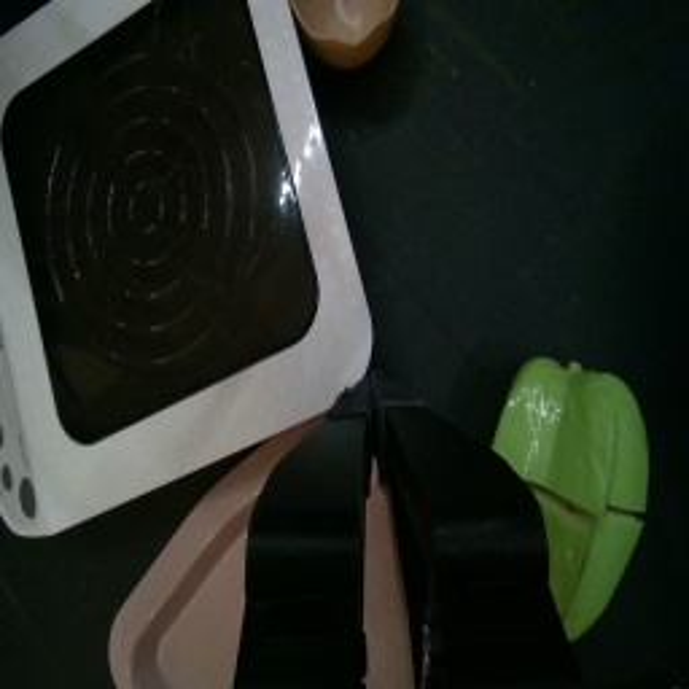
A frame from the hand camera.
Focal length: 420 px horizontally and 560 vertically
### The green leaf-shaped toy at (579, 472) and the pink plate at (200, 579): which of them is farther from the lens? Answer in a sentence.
The pink plate is more distant.

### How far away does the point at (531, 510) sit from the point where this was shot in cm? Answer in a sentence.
The point at (531, 510) sits about 7.3 cm away.

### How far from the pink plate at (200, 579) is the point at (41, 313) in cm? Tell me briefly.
roughly 10.1 cm

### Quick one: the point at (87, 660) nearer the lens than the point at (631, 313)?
no

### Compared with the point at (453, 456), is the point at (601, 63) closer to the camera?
no

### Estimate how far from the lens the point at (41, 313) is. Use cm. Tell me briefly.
Maybe 16.1 cm.

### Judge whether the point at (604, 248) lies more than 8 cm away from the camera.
yes

